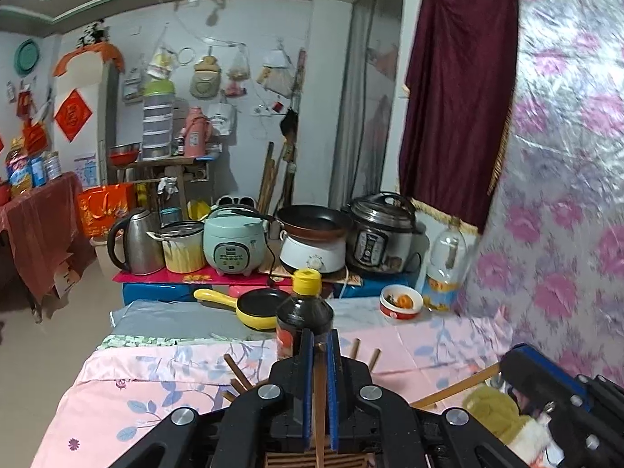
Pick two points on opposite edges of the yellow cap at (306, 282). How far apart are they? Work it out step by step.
Actual size: about 3.5 cm
Endpoints: (292, 282), (321, 282)
Apparent size = 321 - 292 = 29 px
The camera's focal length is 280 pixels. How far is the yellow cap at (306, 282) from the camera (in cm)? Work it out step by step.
Depth = focal length * actual size / apparent size = 280 * 3.5 / 29 = 33.8 cm
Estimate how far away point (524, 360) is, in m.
0.107
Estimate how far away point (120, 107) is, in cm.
160.3
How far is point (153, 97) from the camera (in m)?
1.408
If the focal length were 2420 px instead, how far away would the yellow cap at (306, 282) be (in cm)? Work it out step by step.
Depth = focal length * actual size / apparent size = 2420 * 3.5 / 29 = 292.1 cm
